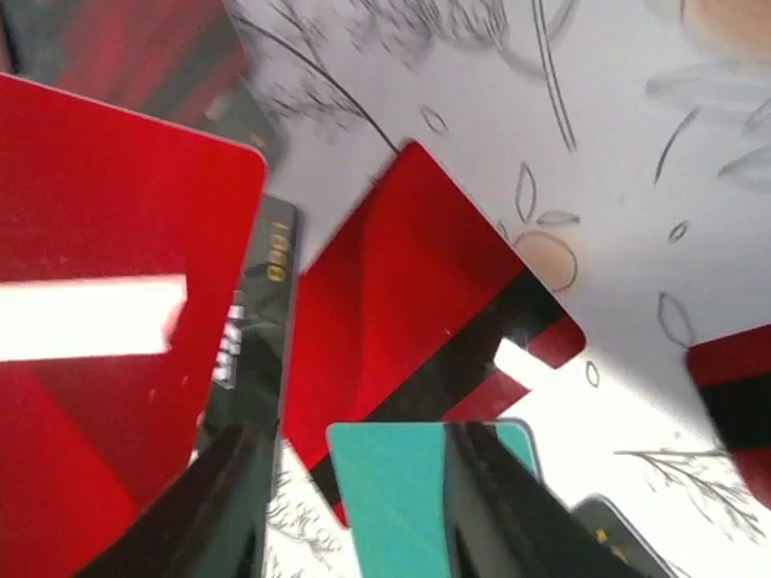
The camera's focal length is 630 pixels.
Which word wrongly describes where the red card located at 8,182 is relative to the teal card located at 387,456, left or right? right
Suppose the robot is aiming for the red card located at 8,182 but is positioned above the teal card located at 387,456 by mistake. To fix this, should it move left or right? left
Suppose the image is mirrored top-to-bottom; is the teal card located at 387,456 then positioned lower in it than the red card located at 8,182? no
